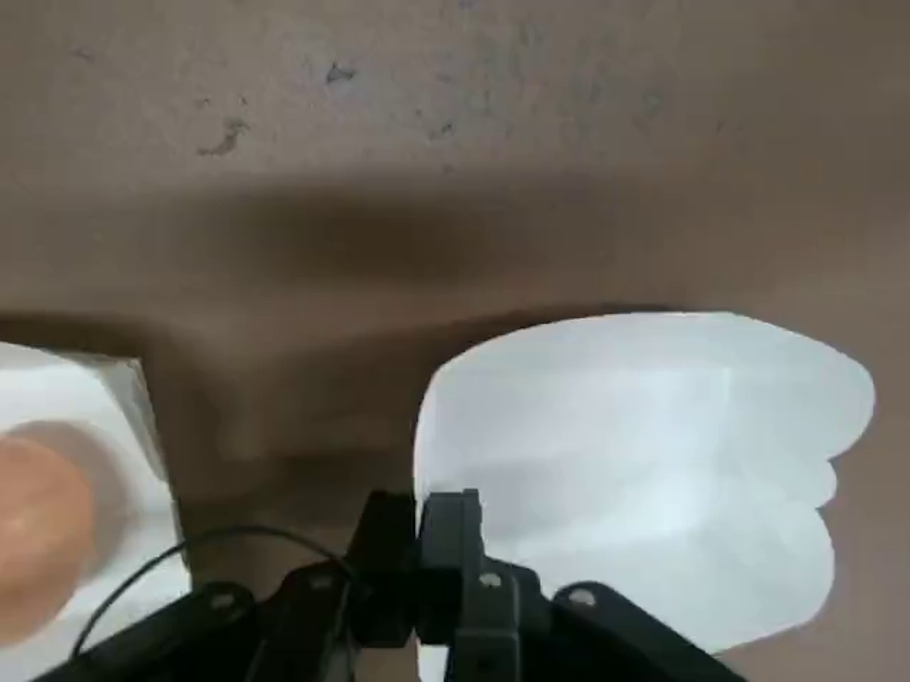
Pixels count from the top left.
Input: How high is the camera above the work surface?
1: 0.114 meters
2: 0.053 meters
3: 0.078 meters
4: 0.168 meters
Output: 4
